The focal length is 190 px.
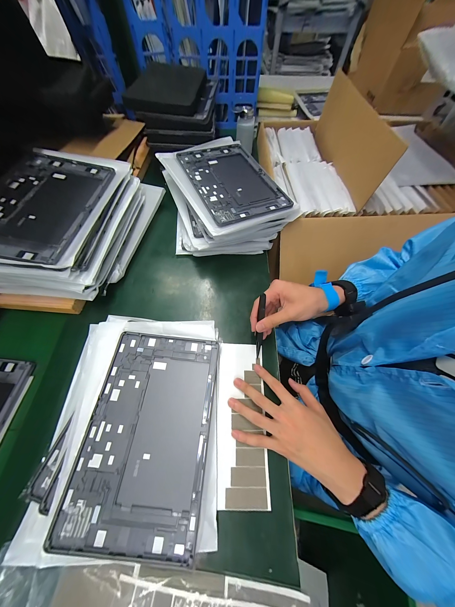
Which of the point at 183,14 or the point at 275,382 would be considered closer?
the point at 275,382

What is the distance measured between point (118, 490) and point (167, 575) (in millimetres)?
104

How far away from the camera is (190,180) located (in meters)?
0.41

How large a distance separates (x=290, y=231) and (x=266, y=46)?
201.9cm

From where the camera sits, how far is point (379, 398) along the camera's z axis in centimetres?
26.2

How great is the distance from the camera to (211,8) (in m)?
0.56

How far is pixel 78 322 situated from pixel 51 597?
0.33 m

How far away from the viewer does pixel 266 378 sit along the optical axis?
0.31 m

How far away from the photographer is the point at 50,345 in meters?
0.34

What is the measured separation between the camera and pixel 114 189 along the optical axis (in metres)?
0.39

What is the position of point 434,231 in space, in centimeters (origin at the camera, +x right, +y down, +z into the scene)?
(34.1, -11.8, 31.5)

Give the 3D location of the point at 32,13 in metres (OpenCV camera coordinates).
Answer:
(-0.890, -1.322, 0.875)

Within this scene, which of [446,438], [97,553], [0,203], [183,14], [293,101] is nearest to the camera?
[446,438]

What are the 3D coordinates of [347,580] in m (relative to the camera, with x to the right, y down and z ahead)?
(0.308, 0.711, 0.493)

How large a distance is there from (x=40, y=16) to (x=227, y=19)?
994 mm

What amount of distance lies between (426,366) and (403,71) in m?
1.11

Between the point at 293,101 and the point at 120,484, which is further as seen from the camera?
the point at 293,101

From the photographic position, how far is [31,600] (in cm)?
20.9

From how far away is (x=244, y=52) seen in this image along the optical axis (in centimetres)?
54.0

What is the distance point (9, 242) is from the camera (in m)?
0.29

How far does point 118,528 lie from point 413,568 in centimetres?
33.2

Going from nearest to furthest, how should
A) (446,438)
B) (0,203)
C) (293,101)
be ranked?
(446,438)
(0,203)
(293,101)
